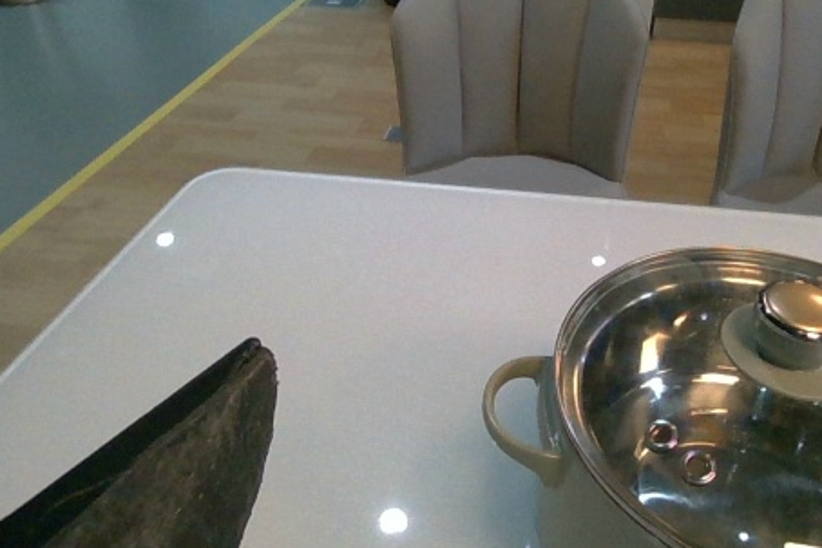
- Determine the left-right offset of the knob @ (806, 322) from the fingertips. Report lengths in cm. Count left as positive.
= -13.6
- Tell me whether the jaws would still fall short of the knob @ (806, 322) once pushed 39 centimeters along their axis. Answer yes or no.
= no
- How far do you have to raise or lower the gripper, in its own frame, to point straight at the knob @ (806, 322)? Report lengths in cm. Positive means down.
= 14.5
